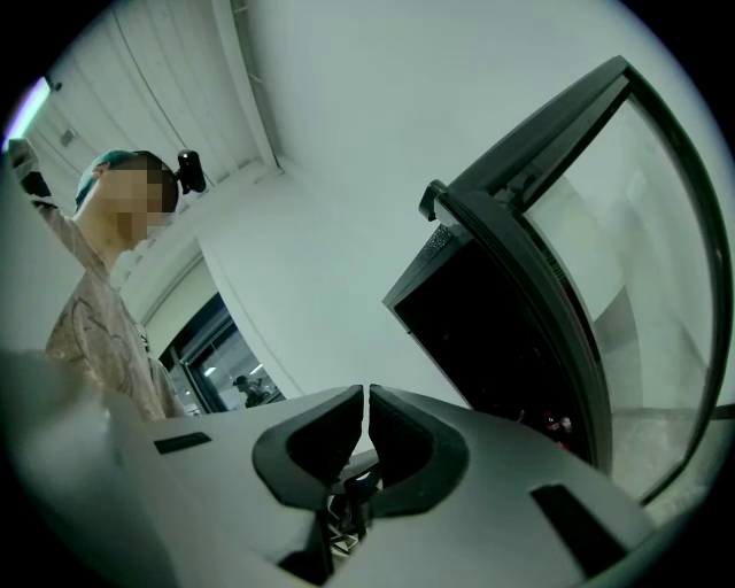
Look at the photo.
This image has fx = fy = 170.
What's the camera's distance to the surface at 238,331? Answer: 49.2 in
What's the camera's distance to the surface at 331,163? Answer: 37.4 in
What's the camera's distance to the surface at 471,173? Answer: 3.1 in
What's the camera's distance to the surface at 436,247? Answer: 7.7 in
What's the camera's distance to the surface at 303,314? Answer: 41.0 in
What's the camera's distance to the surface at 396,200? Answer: 31.9 in
